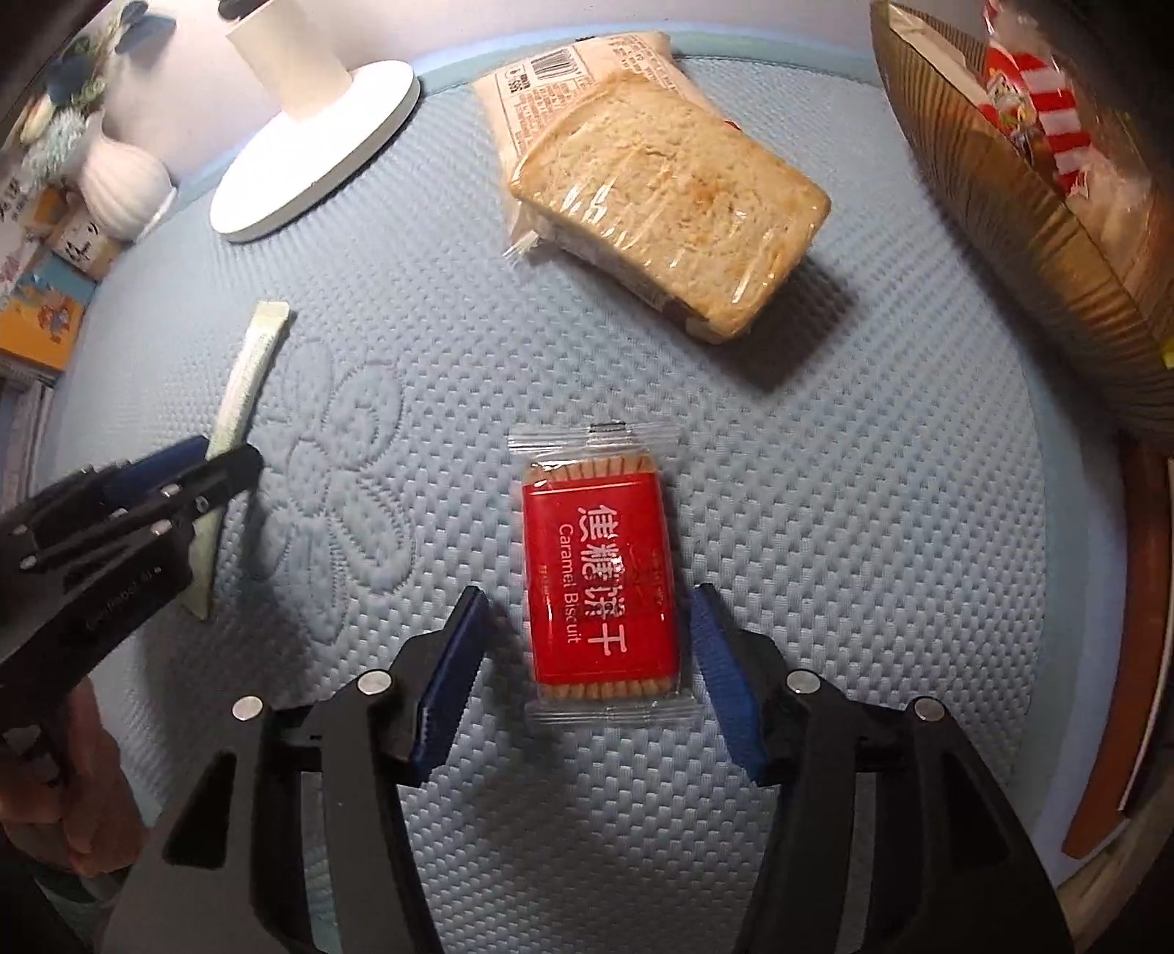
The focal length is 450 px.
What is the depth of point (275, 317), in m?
0.144
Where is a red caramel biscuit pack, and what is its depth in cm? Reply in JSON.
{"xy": [599, 573], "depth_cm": 10.2}
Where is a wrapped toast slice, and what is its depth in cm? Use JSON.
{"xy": [668, 199], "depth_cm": 8.9}
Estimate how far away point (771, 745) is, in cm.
6.2
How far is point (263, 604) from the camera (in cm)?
12.1
